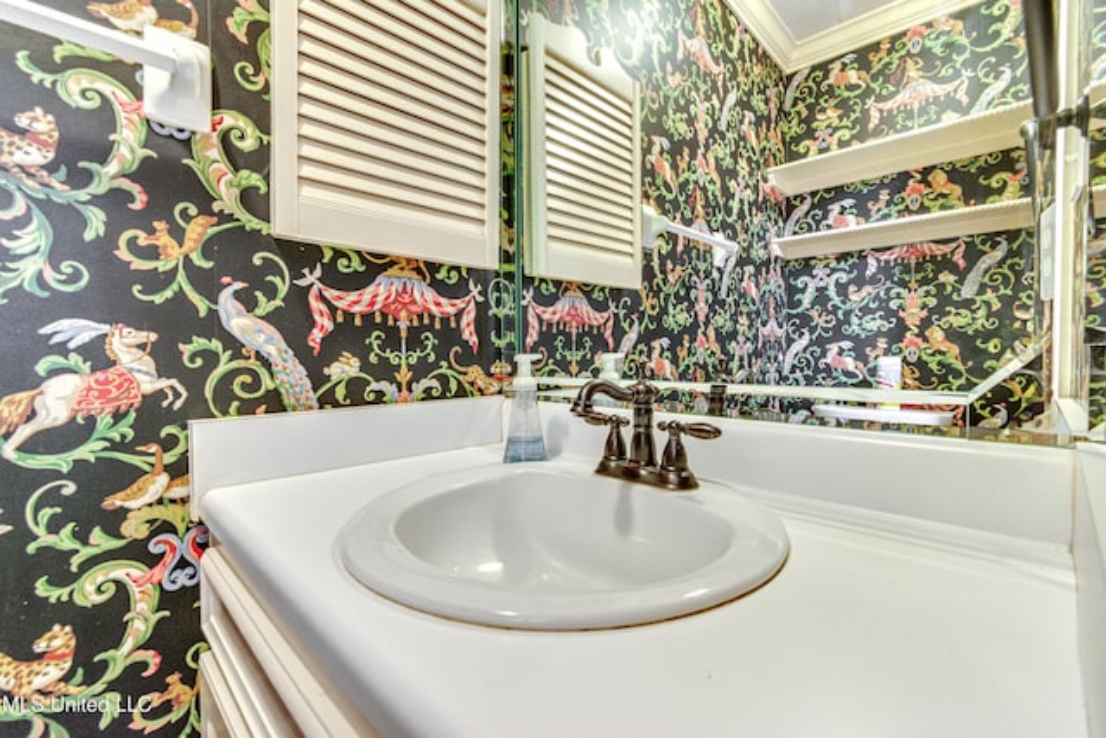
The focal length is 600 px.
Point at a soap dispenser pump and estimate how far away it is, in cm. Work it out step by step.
Location: (524, 417)
Opposite edges: (524, 355), (524, 460)
Size in pixels = 460 - 355 = 105 px
Real size: about 15.4 cm
Depth = focal length * real size / size in pixels = 600 * 15.4 / 105 = 88.0 cm
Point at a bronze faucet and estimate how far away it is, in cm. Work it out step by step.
Location: (640, 436)
Opposite edges: (581, 388), (697, 483)
Size in pixels = sqrt((697 - 581)^2 + (483 - 388)^2) = 150 px
Real size: about 18.1 cm
Depth = focal length * real size / size in pixels = 600 * 18.1 / 150 = 72.4 cm
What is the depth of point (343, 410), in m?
0.856
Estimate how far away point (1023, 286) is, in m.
0.591
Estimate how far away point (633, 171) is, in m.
0.987
